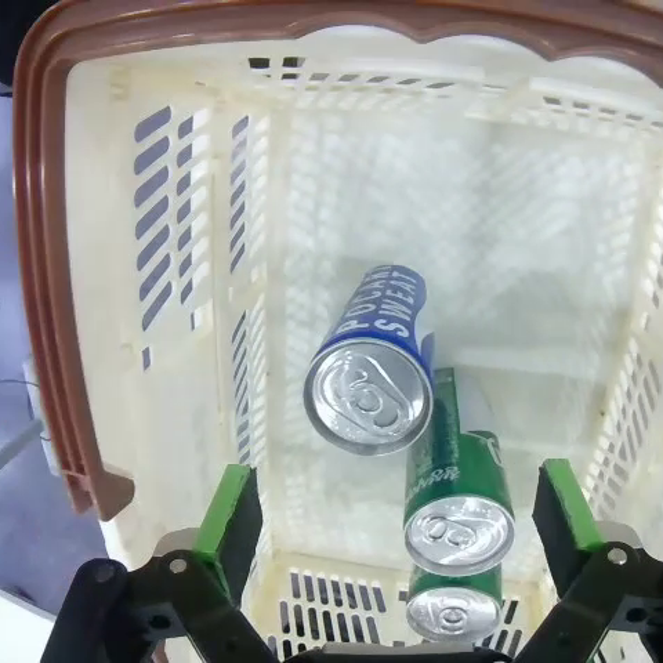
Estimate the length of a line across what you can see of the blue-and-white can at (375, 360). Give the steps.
Actual size ≈ 4.5 cm
Edge pixels: (312, 360), (430, 360)
Apparent size = 430 - 312 = 118 px
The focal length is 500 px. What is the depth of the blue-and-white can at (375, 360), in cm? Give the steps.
Depth = focal length · actual size / apparent size = 500 · 4.5 / 118 = 19.1 cm
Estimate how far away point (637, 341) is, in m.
0.280
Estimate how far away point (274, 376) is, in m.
0.340
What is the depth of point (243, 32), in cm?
8.5
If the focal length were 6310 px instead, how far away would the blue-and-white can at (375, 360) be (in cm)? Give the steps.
Depth = focal length · actual size / apparent size = 6310 · 4.5 / 118 = 240.6 cm
